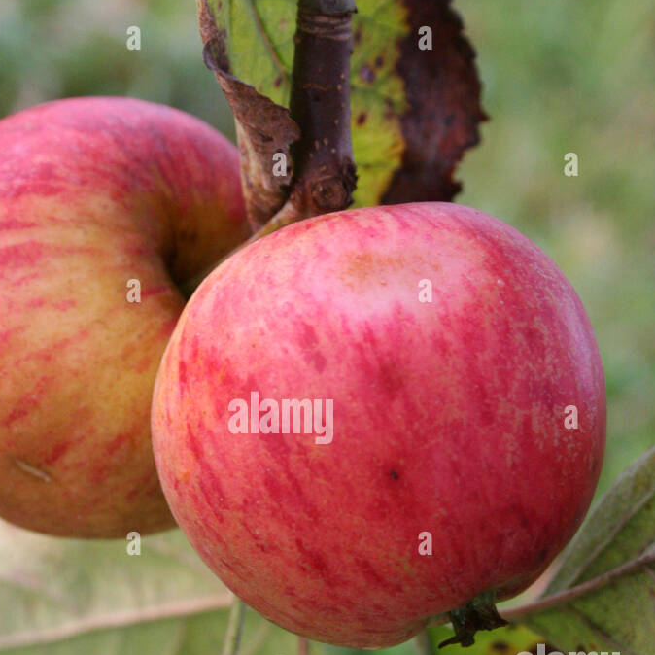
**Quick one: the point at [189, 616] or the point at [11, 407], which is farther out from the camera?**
the point at [189, 616]

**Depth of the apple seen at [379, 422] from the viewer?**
26.5 cm

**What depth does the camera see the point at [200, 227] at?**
33.2 cm

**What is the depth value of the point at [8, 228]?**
30.3 cm

